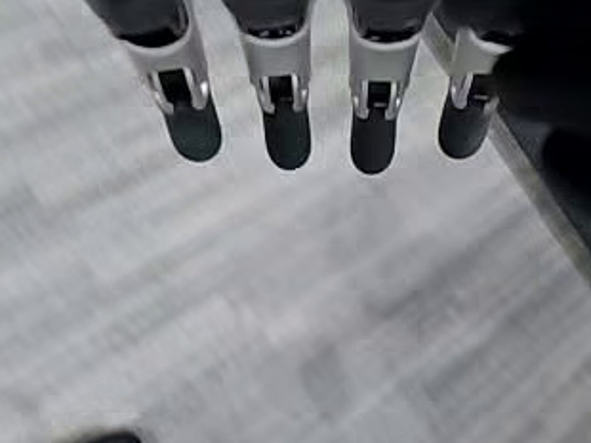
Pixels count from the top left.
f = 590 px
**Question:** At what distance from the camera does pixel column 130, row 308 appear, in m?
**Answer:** About 0.630 meters from the camera.

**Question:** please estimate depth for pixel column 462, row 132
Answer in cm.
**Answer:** The depth is 18.3 centimeters.

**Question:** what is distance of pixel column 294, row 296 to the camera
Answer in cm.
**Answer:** 67.6 centimeters from the camera.

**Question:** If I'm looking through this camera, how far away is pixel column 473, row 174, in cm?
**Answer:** That's 79.8 centimeters.

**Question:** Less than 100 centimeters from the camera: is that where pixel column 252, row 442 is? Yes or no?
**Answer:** yes

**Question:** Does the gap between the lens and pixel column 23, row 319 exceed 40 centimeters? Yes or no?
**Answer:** yes

